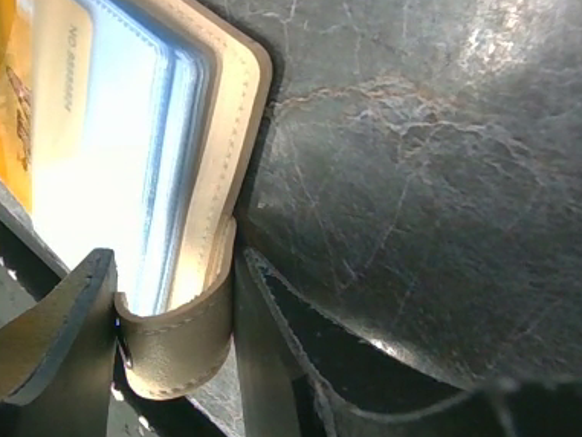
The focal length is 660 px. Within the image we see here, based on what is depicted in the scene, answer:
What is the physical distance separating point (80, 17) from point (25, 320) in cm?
7.9

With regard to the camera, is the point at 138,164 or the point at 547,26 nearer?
the point at 547,26

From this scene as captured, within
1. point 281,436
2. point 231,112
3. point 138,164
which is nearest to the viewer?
point 281,436

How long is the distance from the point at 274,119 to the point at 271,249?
0.101ft

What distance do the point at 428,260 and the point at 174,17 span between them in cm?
6.7

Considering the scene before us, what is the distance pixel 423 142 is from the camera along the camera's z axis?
11.0 cm

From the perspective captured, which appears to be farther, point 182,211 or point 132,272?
point 132,272

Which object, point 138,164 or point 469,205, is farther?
point 138,164

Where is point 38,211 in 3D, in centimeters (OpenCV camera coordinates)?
(-7.9, -0.2, 19.7)

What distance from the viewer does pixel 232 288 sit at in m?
0.149

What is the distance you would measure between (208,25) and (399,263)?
0.186 ft

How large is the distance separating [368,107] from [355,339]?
0.040 metres

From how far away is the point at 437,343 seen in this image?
0.410ft

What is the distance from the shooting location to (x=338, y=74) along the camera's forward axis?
11.5 cm

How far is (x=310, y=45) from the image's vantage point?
0.116m

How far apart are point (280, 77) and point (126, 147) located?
0.046 metres

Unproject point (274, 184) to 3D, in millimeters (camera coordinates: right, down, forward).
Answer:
(-4, -7, 137)

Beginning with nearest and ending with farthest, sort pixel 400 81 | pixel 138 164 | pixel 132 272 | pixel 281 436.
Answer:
1. pixel 281 436
2. pixel 400 81
3. pixel 138 164
4. pixel 132 272

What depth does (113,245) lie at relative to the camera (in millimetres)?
173

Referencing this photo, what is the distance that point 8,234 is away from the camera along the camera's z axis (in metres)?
0.273

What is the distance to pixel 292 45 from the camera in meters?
0.119

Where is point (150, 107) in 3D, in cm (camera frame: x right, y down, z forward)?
(-3.0, -2.4, 13.8)

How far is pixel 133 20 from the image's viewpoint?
0.430 feet
